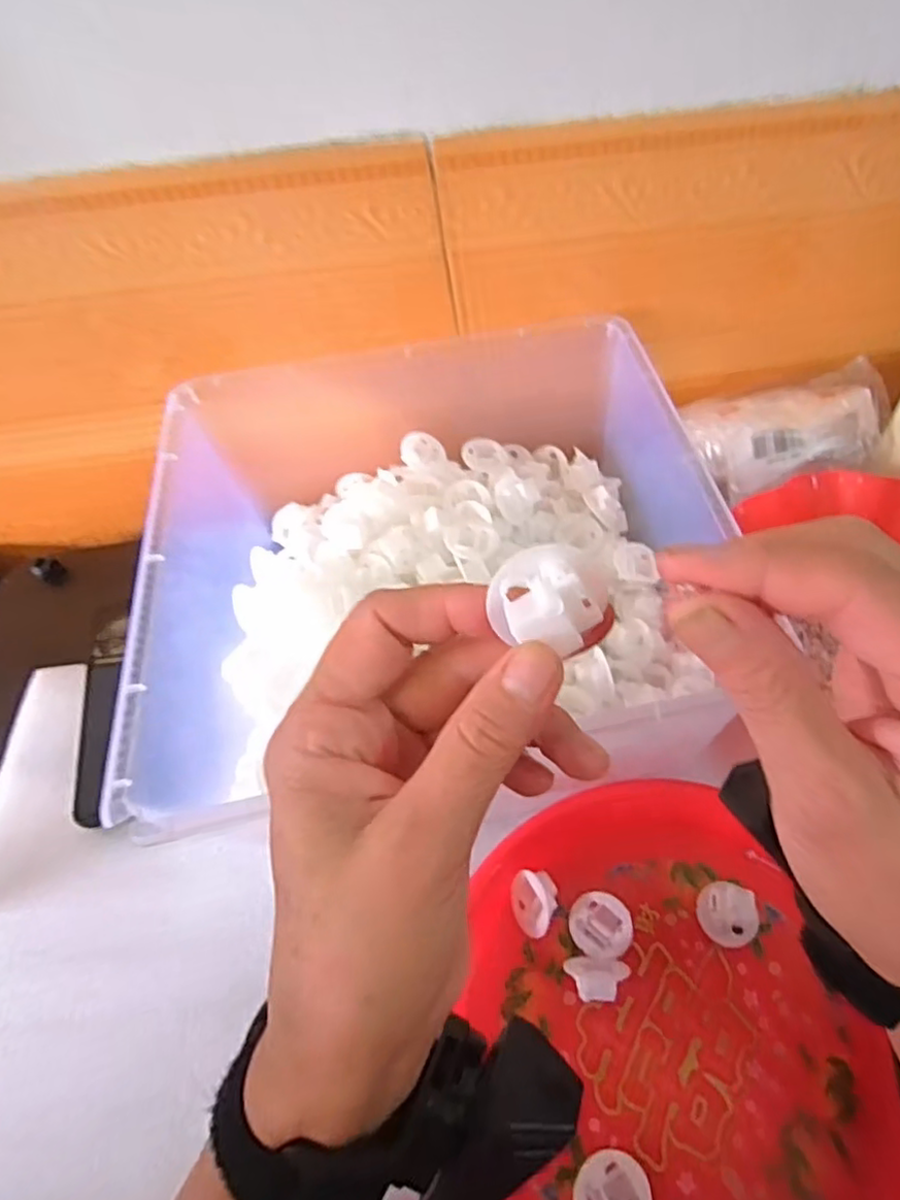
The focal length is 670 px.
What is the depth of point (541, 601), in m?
0.172
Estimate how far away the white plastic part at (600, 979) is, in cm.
34.4
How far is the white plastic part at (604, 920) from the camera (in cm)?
35.9
